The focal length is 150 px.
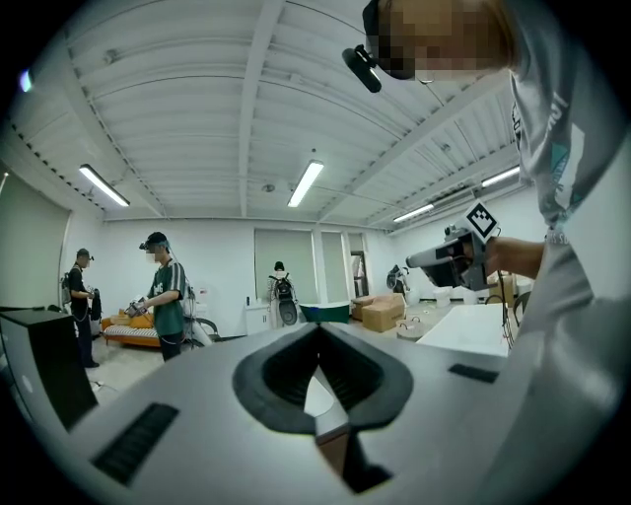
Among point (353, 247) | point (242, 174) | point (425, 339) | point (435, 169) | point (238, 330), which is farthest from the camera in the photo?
point (353, 247)

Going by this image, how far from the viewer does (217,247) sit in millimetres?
2870

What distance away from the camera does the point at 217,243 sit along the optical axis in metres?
2.88

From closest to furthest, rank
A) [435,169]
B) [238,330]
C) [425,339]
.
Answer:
[425,339] < [435,169] < [238,330]

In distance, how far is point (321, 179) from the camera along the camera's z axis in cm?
239.5

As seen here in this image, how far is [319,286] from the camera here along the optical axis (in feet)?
12.31

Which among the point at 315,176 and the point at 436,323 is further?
the point at 436,323

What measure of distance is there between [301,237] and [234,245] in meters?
1.68

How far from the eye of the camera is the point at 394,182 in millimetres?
2605

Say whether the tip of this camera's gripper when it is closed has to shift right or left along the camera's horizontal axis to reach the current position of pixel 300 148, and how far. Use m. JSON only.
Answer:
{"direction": "left", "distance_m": 0.229}

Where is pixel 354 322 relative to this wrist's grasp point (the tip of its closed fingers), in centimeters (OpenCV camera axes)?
(91.3, 167.7, 331.8)

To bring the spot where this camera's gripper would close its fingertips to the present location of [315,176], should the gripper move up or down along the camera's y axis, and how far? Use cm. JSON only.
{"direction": "up", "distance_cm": 105.1}

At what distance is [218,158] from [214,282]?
2343 mm

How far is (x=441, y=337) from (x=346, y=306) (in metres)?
2.38

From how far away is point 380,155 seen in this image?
187.5 cm

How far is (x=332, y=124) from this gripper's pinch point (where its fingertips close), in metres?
1.95

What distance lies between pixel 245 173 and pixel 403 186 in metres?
2.99

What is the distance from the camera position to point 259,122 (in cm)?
122.2

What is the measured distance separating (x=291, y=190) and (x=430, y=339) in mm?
2956

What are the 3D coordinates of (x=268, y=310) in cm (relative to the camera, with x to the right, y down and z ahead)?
(-91.2, 108.6, 260.7)

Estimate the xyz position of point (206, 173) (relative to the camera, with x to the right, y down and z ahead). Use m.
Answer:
(-1.661, -1.193, 1.767)

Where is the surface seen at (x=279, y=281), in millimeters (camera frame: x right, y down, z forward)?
(-679, 526, 2593)

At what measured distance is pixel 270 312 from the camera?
255.6 centimetres

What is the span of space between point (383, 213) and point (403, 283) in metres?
2.09

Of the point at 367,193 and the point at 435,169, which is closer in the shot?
the point at 435,169

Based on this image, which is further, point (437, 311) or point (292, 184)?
point (437, 311)

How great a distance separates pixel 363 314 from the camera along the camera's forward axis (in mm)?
3021
